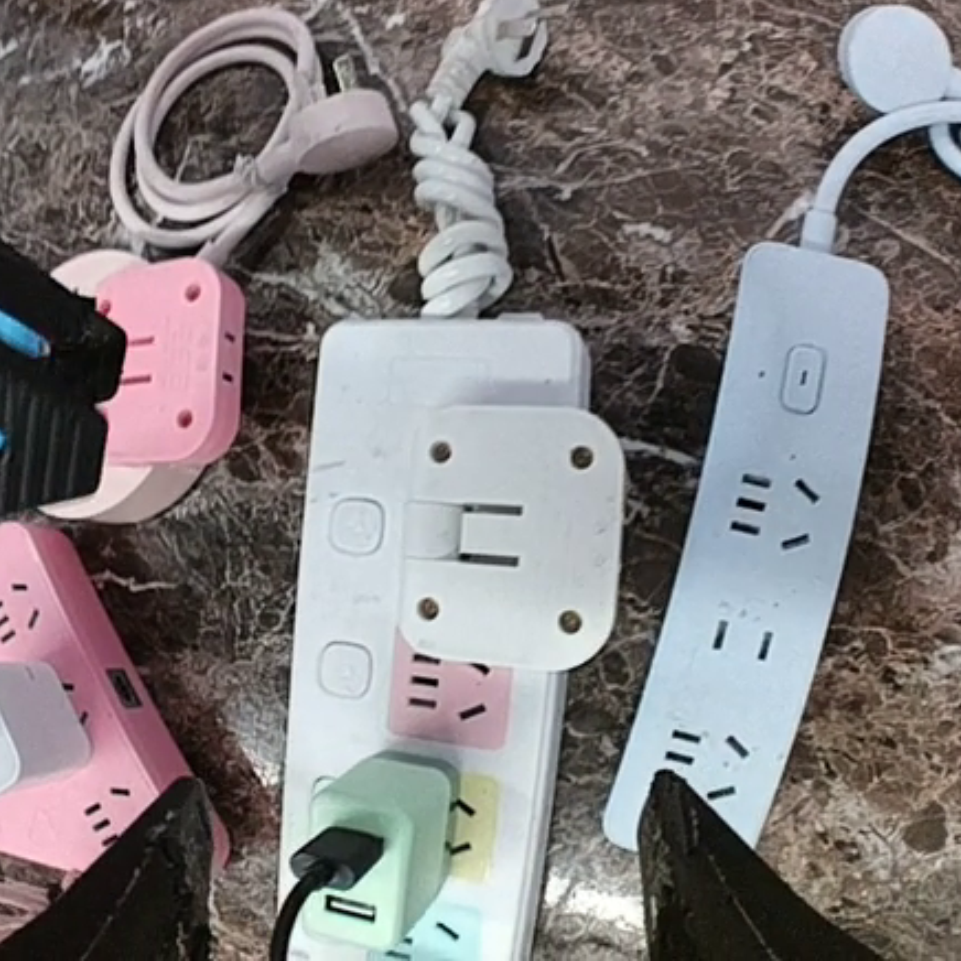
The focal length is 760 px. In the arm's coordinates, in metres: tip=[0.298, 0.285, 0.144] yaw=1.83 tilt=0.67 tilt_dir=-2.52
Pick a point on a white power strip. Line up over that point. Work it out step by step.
White power strip: pixel (783, 466)
Going straight down, the gripper lands at: (532, 692)
Offset right in the image ≈ 0.069 m
Offset up in the image ≈ 0.057 m
Image right, in the arm's axes = (cos(yaw), sin(yaw)) = (cos(1.83), sin(1.83)) = (-0.256, 0.967)
Image up, in the arm's axes = (-sin(yaw), cos(yaw)) = (-0.967, -0.256)
Move = offset right × image right + offset up × image up = 0.069 × (-0.256, 0.967) + 0.057 × (-0.967, -0.256) = (-0.073, 0.052) m
Goal = tip + move = (0.298, 0.285) + (-0.073, 0.052) = (0.225, 0.337) m
Distance to move = √((-0.073)² + 0.052²) = 0.090 m
Lined up already (within 0.02 m)? 0.090 ≥ 0.02, so no
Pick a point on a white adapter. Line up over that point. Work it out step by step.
White adapter: pixel (5, 717)
Going straight down, the gripper lands at: (532, 692)
Offset right in the image ≈ -0.152 m
Offset up in the image ≈ -0.016 m
Image right, in the arm's axes = (cos(yaw), sin(yaw)) = (cos(1.83), sin(1.83)) = (-0.256, 0.967)
Image up, in the arm's axes = (-sin(yaw), cos(yaw)) = (-0.967, -0.256)
Move = offset right × image right + offset up × image up = -0.152 × (-0.256, 0.967) + (-0.016) × (-0.967, -0.256) = (0.054, -0.143) m
Goal = tip + move = (0.298, 0.285) + (0.054, -0.143) = (0.352, 0.142) m
Distance to move = √(0.054² + (-0.143)²) = 0.153 m
Lined up already (within 0.02 m)? 0.153 ≥ 0.02, so no
